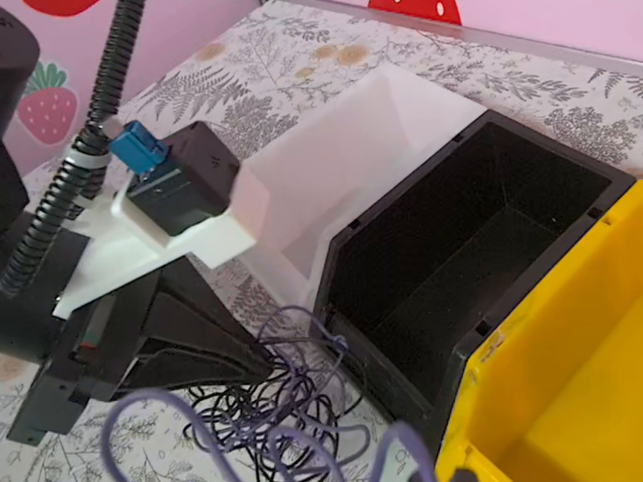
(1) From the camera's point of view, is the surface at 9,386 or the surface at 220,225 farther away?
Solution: the surface at 9,386
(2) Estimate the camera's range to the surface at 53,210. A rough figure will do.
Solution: 0.25 m
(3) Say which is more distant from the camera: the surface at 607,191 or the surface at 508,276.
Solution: the surface at 508,276
